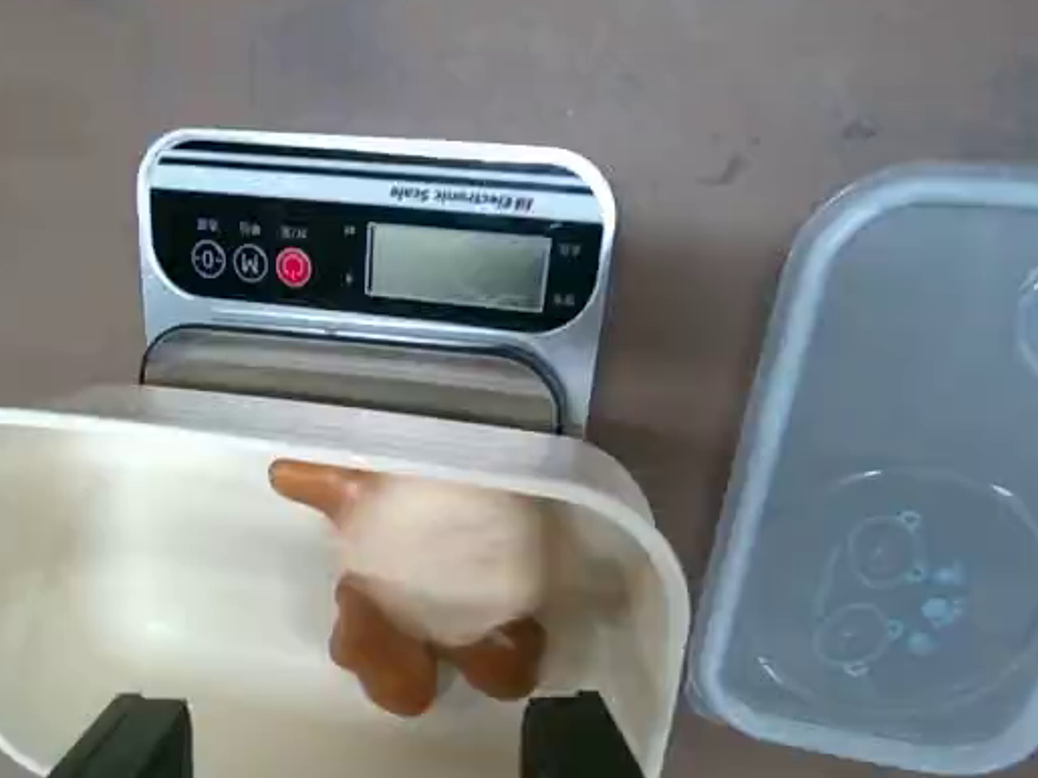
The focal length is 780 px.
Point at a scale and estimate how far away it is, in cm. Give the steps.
Location: (375, 267)
Edge pixels: (139, 240), (605, 296)
Span in the image = √((605 - 139)² + (296 - 240)²) = 469 px
Actual span ≈ 14.7 cm
Distance = focal length · actual span / span in the image = 780 · 14.7 / 469 = 24.4 cm
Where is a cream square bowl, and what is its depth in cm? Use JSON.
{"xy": [21, 579], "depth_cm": 23.7}
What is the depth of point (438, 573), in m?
0.22
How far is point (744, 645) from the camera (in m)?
0.27
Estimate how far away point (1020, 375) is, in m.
0.22
